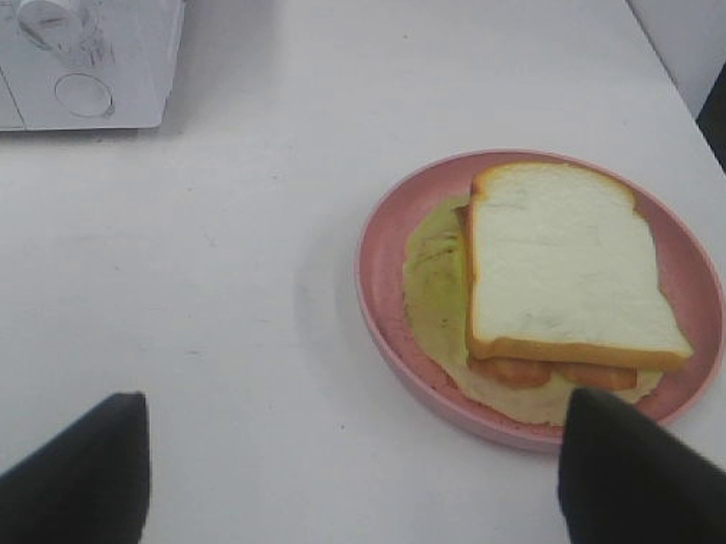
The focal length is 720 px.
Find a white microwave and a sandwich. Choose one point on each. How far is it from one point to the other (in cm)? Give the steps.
White microwave: pixel (26, 32), depth: about 42.6 cm
Sandwich: pixel (534, 298), depth: about 37.6 cm
Offset in the image plane: about 32.5 cm
Depth offset = 42.6 - 37.6 = 5.0 cm
Straight-line distance = sqrt(offset in the image plane^2 + depth offset^2) = sqrt(32.5^2 + 5.0^2) = 32.9 cm
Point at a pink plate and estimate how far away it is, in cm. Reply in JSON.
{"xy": [690, 284], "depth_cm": 42.7}
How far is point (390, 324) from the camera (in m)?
0.415
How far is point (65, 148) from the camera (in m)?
0.517
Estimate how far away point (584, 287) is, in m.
0.381
